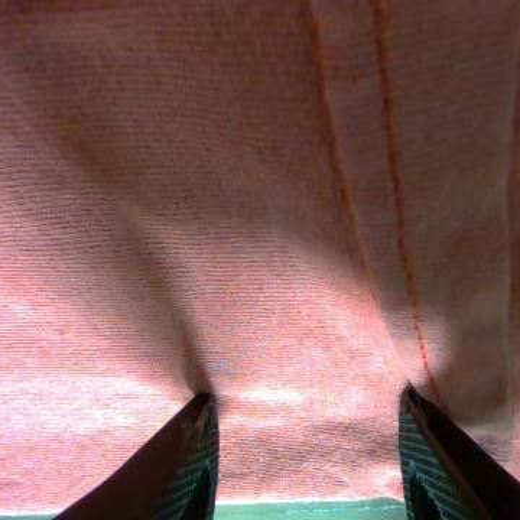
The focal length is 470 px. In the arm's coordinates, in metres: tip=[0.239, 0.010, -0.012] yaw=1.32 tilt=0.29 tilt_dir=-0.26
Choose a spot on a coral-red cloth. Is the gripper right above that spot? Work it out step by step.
Coral-red cloth: at (233, 197)
Spot straight below the gripper: (307, 409)
Offset right in the picture: about -0.010 m
Offset up in the picture: about 0.051 m
Picture right, in the arm's axes = (cos(yaw), sin(yaw)) = (cos(1.32), sin(1.32)) = (0.248, 0.969)
Picture up, in the arm's axes = (-sin(yaw), cos(yaw)) = (-0.969, 0.248)
Move = offset right * picture right + offset up * picture up = -0.010 * (0.248, 0.969) + 0.051 * (-0.969, 0.248) = (-0.052, 0.003) m
Goal = tip + move = (0.239, 0.010) + (-0.052, 0.003) = (0.187, 0.013) m
Distance to move = sqrt((-0.052)^2 + 0.003^2) = 0.052 m
Lined up (within 0.02 m)? 0.052 >= 0.02, so no
